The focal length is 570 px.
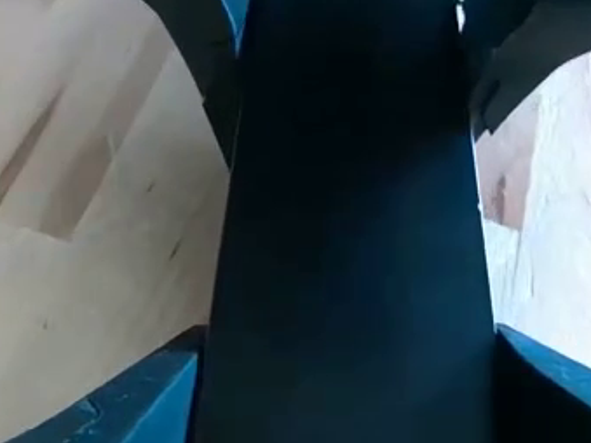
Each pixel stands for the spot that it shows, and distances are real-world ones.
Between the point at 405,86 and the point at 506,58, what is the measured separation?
2.2cm

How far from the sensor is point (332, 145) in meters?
0.11

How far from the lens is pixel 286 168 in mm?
107

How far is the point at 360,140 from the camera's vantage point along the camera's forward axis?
0.361 feet

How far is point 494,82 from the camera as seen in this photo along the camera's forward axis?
124 mm

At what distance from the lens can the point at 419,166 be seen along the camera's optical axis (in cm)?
10.6

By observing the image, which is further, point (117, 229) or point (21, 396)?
point (117, 229)

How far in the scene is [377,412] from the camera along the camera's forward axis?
3.25 inches

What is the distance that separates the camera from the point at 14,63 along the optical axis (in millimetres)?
189

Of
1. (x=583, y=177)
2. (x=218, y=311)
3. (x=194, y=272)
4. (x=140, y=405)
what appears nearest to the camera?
(x=140, y=405)

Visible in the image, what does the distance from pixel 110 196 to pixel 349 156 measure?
0.09m

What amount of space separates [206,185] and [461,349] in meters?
0.11

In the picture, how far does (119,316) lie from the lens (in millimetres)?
158

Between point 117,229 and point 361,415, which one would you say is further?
point 117,229

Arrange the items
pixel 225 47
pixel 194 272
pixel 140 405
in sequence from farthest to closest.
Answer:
pixel 194 272 > pixel 225 47 > pixel 140 405

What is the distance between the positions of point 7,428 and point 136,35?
0.440 ft

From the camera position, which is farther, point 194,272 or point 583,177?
point 583,177

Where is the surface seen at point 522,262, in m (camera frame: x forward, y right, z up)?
(0.188, 0.076, -0.014)

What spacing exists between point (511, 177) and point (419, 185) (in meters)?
0.11

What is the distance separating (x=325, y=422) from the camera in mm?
82

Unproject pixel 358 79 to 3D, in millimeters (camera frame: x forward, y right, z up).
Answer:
(118, 13, 29)

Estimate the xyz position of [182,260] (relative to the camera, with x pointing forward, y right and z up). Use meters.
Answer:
(0.168, -0.034, -0.012)

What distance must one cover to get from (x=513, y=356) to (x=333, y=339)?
0.093 ft
